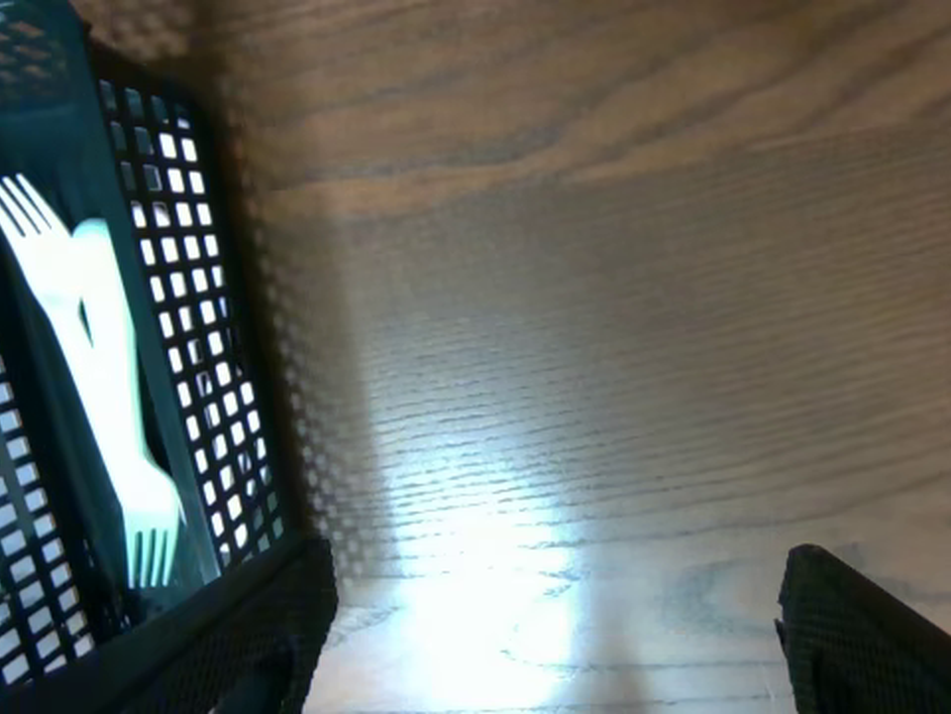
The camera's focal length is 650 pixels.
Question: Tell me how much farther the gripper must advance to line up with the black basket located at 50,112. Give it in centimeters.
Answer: 20.8

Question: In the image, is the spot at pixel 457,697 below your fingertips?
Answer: yes

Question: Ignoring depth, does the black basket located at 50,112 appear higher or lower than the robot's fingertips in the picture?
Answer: higher

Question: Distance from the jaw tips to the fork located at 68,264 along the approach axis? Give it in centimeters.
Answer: 18.9

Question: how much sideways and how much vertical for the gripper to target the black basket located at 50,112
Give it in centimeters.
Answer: 20.9 left, 5.3 up

